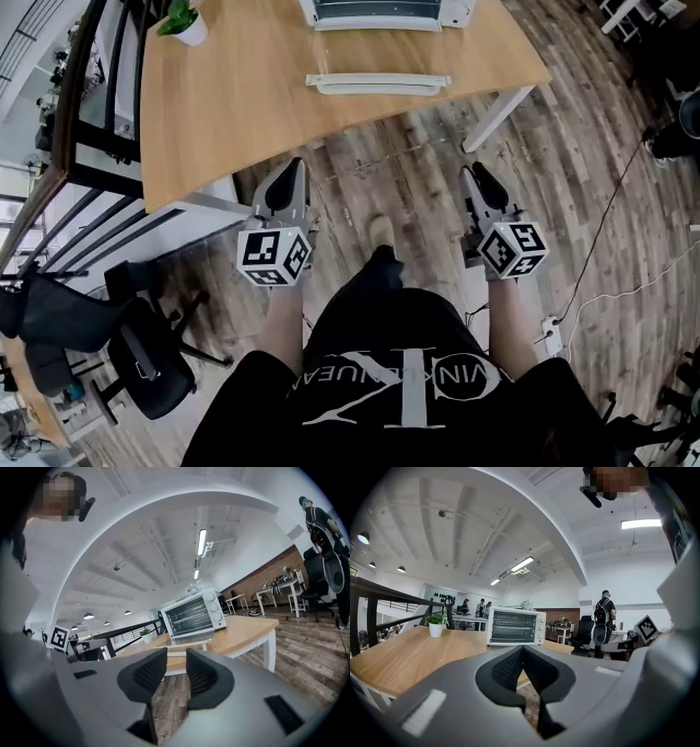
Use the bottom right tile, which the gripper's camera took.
(1) How far off is the oven at (513, 626) from pixel (474, 541)? Roughly is fine.
Solution: 3.8 meters
(2) What's the distance from my viewpoint to the oven at (513, 626)? Roughly is fine.
Solution: 0.6 meters
(3) For this image, determine the depth of pixel (527, 557). Roughly is fine.
Solution: 3.0 meters
(4) how far away is pixel (474, 541) from the camera in this shot
Roughly is fine.
Solution: 2.5 meters
